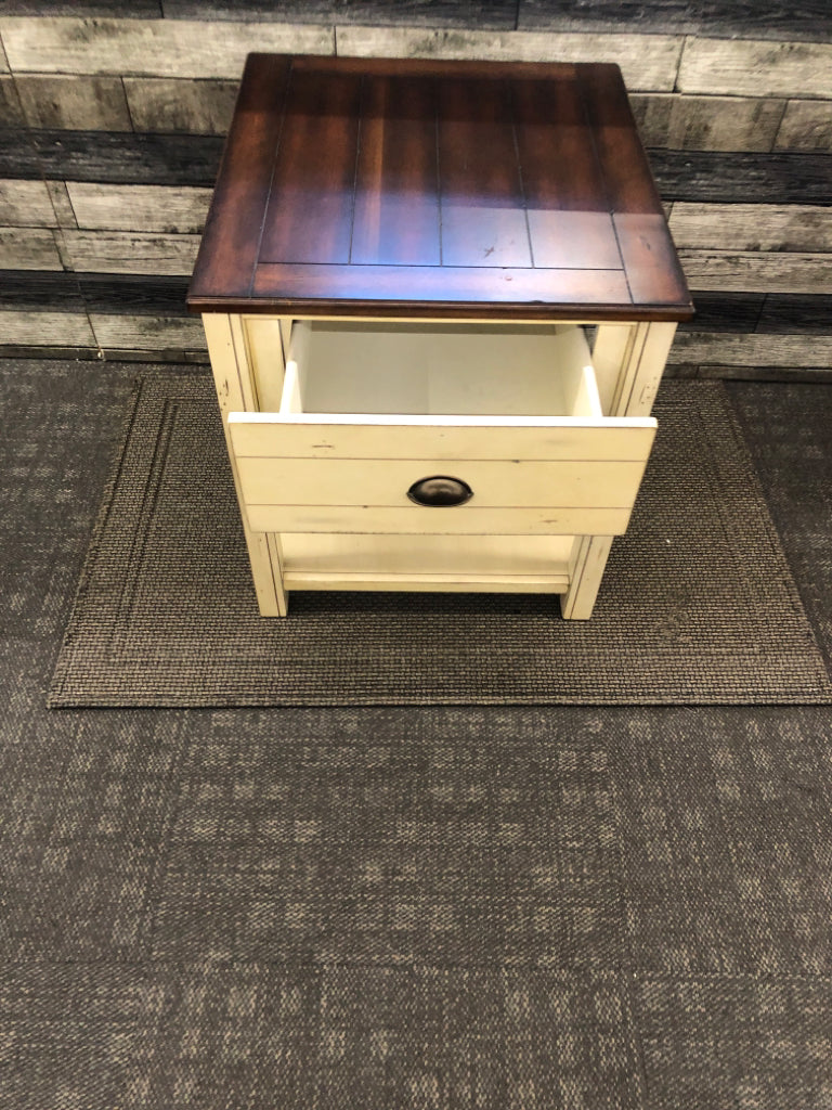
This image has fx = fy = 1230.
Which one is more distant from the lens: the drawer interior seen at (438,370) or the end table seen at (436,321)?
the drawer interior
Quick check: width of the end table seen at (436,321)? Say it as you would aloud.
fifty-six centimetres
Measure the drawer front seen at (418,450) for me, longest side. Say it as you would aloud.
forty-five centimetres
